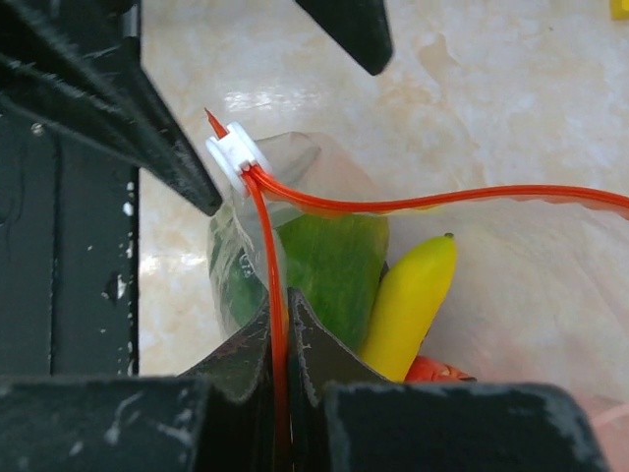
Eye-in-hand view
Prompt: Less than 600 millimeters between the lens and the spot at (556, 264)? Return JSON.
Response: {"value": true}

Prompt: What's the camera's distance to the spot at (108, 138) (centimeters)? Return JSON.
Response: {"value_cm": 13.4}

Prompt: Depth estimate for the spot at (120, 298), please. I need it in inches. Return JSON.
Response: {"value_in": 12.8}

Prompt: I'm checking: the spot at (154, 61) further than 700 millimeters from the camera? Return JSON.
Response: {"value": false}

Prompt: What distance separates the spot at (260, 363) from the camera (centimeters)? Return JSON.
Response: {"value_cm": 8.3}

